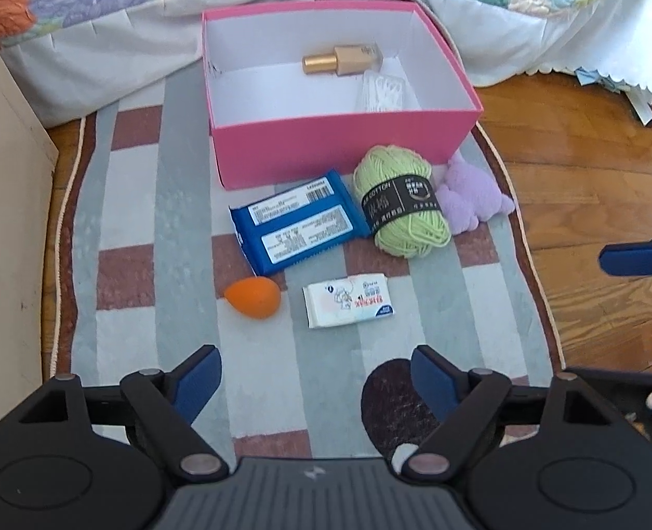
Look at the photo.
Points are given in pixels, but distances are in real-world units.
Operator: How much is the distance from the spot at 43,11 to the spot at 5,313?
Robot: 33.1 cm
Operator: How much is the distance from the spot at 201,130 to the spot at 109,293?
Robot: 22.2 cm
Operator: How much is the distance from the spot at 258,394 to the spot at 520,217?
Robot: 38.2 cm
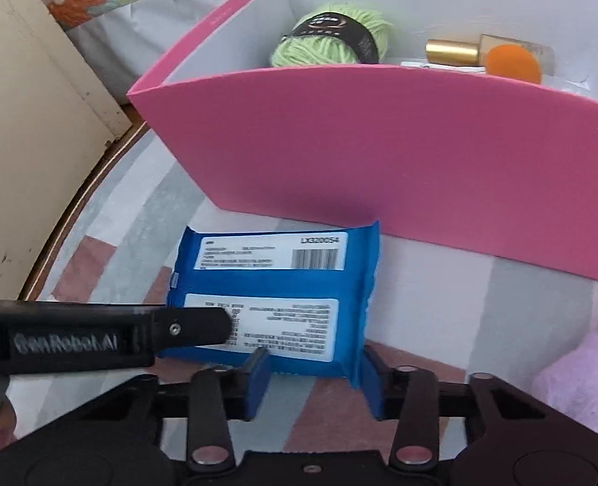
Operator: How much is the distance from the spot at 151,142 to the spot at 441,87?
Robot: 31.6 cm
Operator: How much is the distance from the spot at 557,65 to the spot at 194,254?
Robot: 32.3 cm
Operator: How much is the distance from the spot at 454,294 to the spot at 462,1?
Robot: 23.2 cm
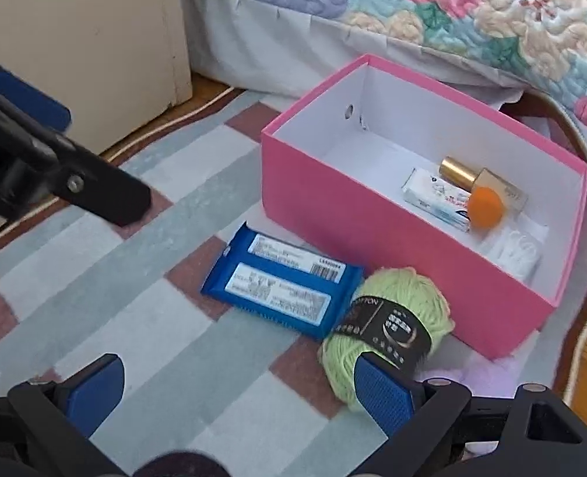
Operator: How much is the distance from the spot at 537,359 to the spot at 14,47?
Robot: 58.8 cm
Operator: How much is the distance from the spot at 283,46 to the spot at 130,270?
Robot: 35.2 cm
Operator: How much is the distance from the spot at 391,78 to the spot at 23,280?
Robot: 45.6 cm
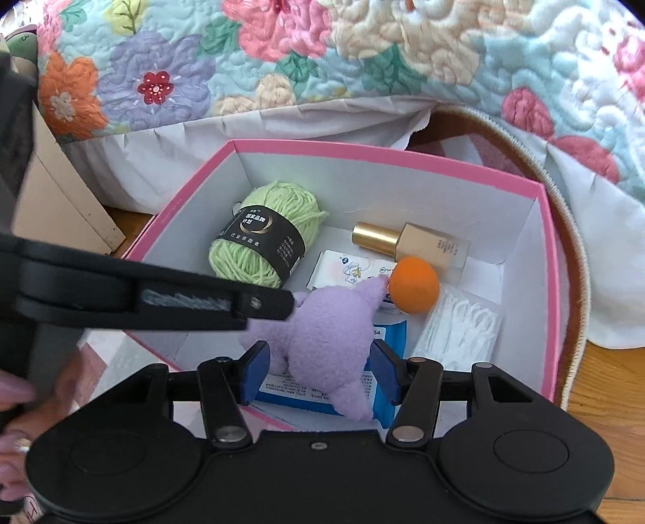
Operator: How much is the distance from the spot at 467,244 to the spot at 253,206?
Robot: 18.8 cm
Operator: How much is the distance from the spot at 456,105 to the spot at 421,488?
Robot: 26.1 cm
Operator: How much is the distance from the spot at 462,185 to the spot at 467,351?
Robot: 12.5 cm
